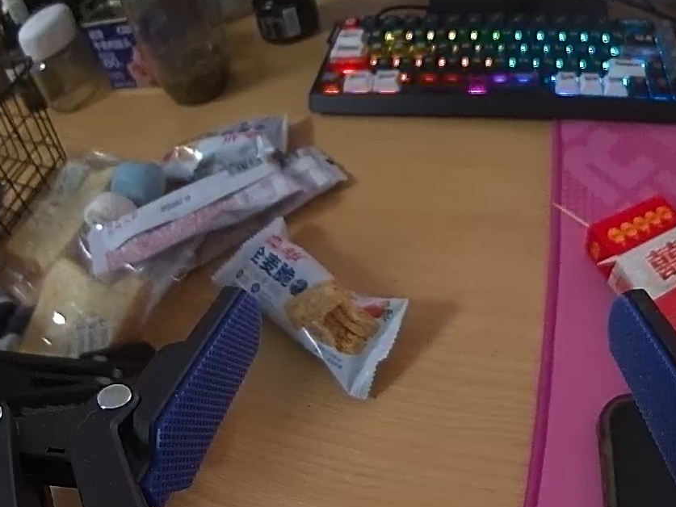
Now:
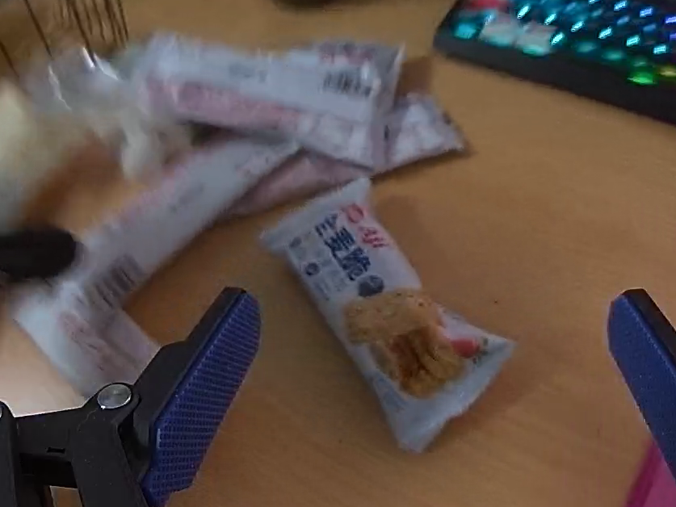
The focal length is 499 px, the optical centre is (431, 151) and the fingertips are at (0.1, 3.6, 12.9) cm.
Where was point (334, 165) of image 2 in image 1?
[253, 216]
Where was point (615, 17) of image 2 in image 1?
[449, 46]
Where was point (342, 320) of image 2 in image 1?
[284, 316]
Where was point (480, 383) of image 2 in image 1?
[392, 333]
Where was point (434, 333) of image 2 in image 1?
[349, 305]
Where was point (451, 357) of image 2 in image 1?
[365, 319]
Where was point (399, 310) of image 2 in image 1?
[321, 296]
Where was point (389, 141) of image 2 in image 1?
[290, 188]
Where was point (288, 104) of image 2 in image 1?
[206, 180]
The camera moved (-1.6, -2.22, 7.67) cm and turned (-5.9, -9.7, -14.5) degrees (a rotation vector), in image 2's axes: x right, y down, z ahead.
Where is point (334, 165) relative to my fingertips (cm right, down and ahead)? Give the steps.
Same point in image 1: (253, 216)
Lens distortion: small
With the camera's turn undone = (253, 216) rotated by (5.9, 9.7, 14.5) degrees = (340, 129)
Disparity in y = 129 - 165 = -36 px
Pixels from centre = 129 - 151 = -22 px
Depth = (focal length × move down - pixels from centre × move ahead) / disparity = (499 × (-2.22) - (-22) × 7.67) / (-36) = (-1107.78 - (-168.74)) / (-36) = -939.04 / (-36) = 26.1 cm
Right of the camera = (x - centre x) × depth / focal length = (334 - 431) × 26.1 / 499 = -5.1 cm
Down from the camera = (y - centre y) × depth / focal length = (165 - 151) × 26.1 / 499 = 0.7 cm
Offset = (right, down, depth) - fingertips = (-5.1, 0.7, 26.1) - (0.1, 3.6, 12.9) = (-5.2, -2.9, 13.2) cm
Would the fingertips close on that exact spot? no
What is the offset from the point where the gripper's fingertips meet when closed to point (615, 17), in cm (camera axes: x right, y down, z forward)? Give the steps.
Same point in image 1: (449, 46)
Lens distortion: too large to triangulate
Depth ≈ 30.7 cm
Right of the camera ≈ 12.2 cm
Down from the camera ≈ -8.9 cm
Offset = (right, down, depth) - fingertips = (12.2, -8.9, 30.7) - (0.1, 3.6, 12.9) = (12.1, -12.5, 17.8) cm
Would the fingertips close on that exact spot? no
